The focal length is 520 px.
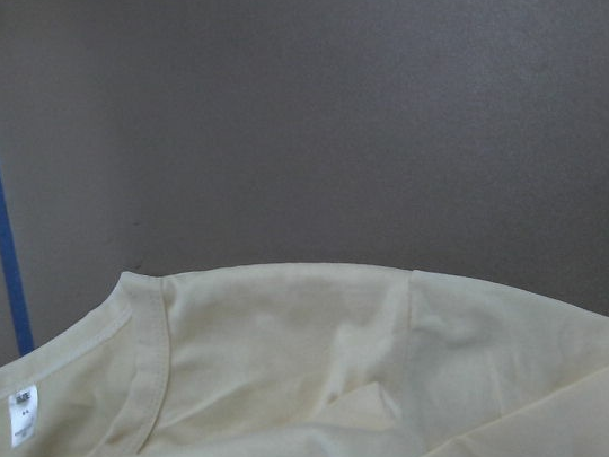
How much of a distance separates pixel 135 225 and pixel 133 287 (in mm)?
30

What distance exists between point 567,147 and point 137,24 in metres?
0.21

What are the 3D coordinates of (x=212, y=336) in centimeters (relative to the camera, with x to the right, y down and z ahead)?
(-4.1, 4.9, 23.3)

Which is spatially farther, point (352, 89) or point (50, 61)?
point (50, 61)

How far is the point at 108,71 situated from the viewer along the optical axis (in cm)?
26.9

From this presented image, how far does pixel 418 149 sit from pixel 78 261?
6.88 inches

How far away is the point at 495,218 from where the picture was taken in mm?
202

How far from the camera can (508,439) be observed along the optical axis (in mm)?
190

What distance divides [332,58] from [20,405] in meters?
0.23

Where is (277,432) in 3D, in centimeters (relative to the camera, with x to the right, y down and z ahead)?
(-1.0, 7.5, 19.1)

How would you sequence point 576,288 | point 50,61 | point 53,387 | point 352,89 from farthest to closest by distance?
point 50,61, point 53,387, point 352,89, point 576,288

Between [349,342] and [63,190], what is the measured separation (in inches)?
6.61

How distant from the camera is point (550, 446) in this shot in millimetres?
188

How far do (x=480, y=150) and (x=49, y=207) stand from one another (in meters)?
0.21

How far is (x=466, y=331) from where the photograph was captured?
0.20 meters

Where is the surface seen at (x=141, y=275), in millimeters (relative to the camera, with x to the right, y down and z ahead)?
(-77, 23, 248)

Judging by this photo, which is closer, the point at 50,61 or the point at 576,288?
the point at 576,288

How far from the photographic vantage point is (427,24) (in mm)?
220

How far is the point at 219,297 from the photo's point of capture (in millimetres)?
234

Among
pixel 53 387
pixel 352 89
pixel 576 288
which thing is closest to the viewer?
pixel 576 288

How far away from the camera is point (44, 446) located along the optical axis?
0.831ft

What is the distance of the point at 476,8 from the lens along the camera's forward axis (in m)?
0.21

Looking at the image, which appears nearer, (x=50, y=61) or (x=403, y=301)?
(x=403, y=301)
